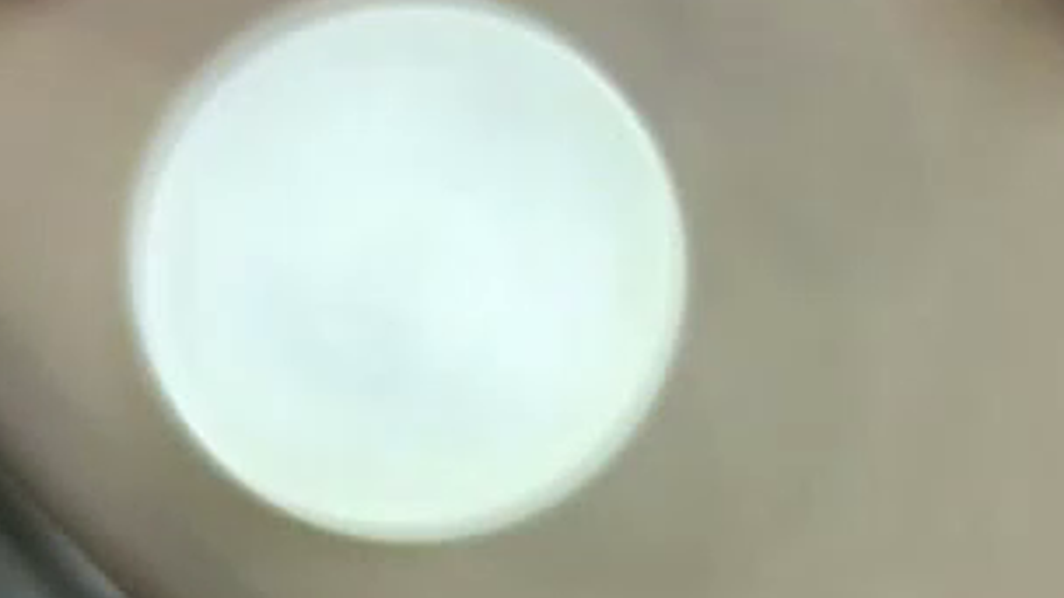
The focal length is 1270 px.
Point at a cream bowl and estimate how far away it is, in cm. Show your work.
Location: (411, 267)
Edges: (127, 264), (687, 264)
Apparent size = 687 - 127 = 560 px
Physical size ~ 10.7 cm
Distance from the camera = focal length * physical size / apparent size = 1270 * 10.7 / 560 = 24.3 cm
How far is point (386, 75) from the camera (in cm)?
23.3
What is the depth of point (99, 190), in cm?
26.9
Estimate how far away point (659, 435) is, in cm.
29.2
